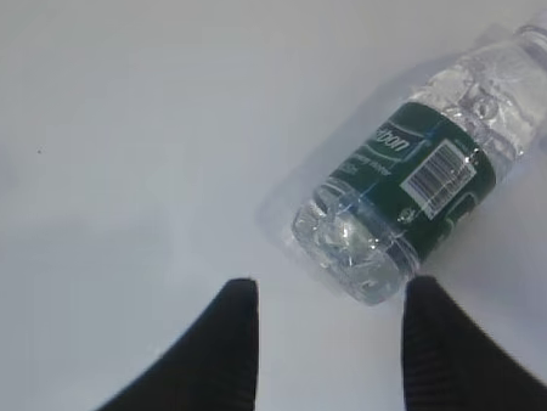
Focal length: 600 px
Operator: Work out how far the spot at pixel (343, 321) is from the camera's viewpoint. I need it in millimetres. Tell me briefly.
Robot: The estimated depth of the spot at pixel (343, 321) from the camera is 299 millimetres.
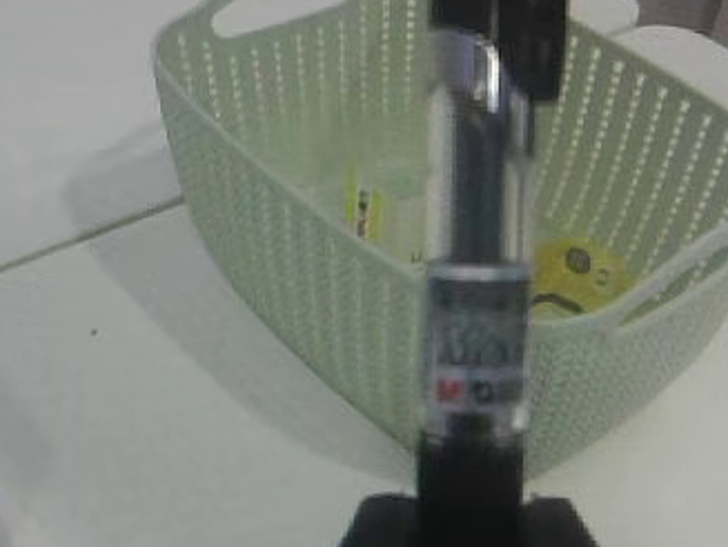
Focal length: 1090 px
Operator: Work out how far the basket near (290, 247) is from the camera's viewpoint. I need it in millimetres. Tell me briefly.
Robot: The estimated depth of the basket near (290, 247) from the camera is 343 millimetres.
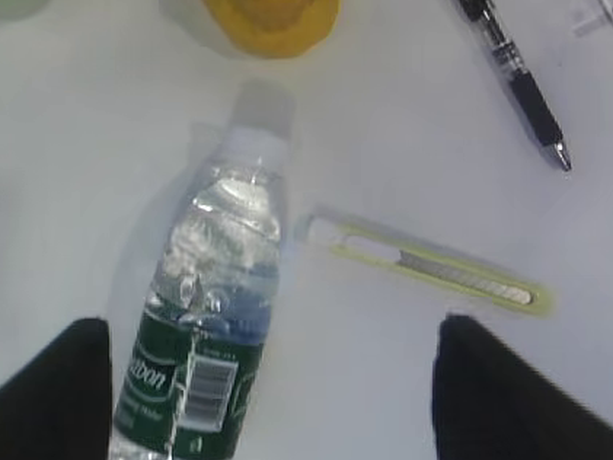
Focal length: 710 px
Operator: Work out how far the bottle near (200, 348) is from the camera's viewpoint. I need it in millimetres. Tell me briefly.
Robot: The estimated depth of the bottle near (200, 348) from the camera is 322 millimetres.
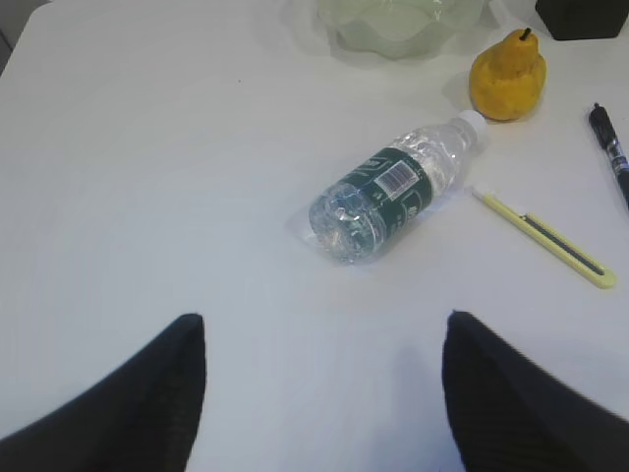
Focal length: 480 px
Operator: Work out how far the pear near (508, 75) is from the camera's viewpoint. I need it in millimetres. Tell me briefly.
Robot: The estimated depth of the pear near (508, 75) from the camera is 434 millimetres.
